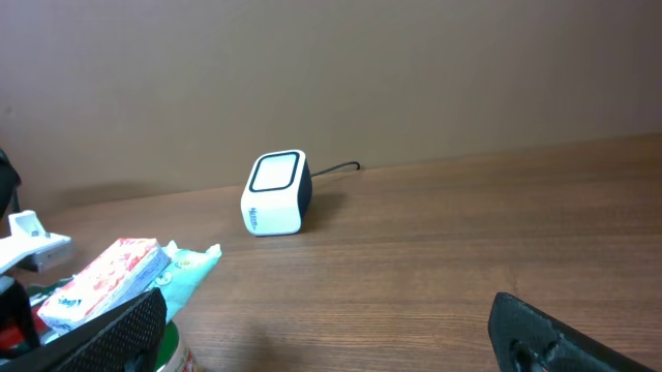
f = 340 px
<question>What's the along-axis gap between the gripper tips and the green snack bag @ column 178, row 280?</question>
<answer>Roughly 13.1 centimeters.</answer>
<question>lateral delta fingertips to the green snack bag @ column 178, row 280</question>
<answer>Left: 11.6 centimeters.</answer>
